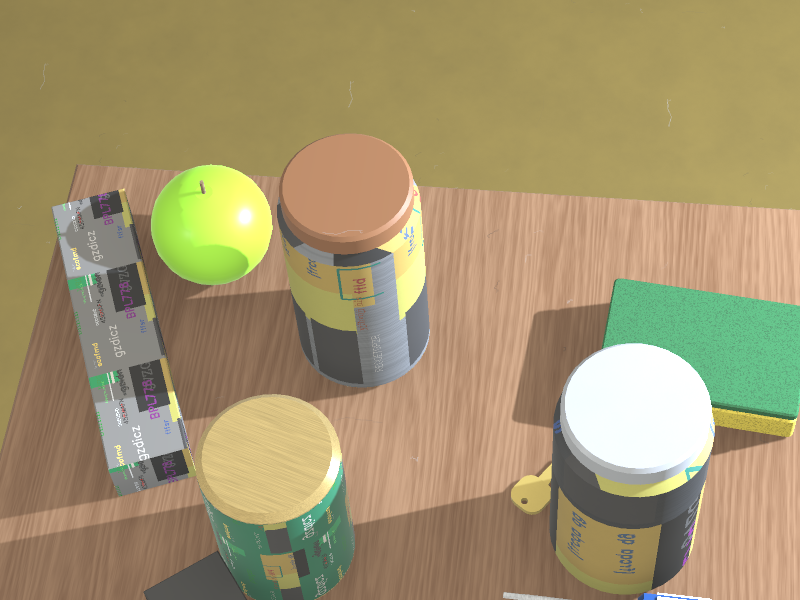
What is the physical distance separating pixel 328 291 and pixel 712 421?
0.710ft

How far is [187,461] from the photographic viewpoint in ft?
3.335

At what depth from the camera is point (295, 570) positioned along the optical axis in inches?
37.25

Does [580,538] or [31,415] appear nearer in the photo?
[580,538]

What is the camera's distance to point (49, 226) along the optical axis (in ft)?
6.870

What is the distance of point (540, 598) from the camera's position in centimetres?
96.9

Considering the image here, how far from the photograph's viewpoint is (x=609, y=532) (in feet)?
2.999

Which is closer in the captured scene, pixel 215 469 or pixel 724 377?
pixel 215 469

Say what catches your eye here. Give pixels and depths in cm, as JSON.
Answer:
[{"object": "sponge", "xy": [719, 348], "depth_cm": 103.0}]

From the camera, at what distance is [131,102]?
218.8 centimetres

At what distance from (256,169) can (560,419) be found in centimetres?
127.5

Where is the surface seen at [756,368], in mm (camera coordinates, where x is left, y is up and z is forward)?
(-201, -39, 1022)

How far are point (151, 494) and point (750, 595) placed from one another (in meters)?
0.337

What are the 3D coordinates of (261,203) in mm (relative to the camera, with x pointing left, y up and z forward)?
(82, 57, 1073)

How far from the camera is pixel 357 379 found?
104.5 centimetres

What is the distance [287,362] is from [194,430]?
0.069 meters

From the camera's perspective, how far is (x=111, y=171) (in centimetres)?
115.5

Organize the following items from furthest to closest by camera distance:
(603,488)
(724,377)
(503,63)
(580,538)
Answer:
(503,63), (724,377), (580,538), (603,488)
